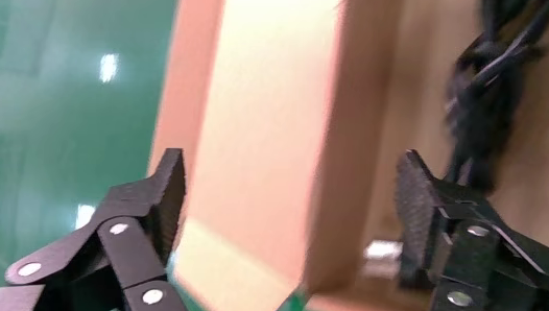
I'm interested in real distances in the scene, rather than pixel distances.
- the spot at pixel <479, 36> ↔ the spot at pixel <339, 106> distance: 3.2 in
- Distance (the spot at pixel <469, 226>, the spot at pixel <159, 280>): 3.0 in
- straight-line distance the spot at pixel <62, 183> to the spot at pixel <180, 57>: 9.0 in
- depth reading for the spot at pixel <469, 226>: 4.6 in
- camera range to the spot at pixel <180, 57>: 15.2 in
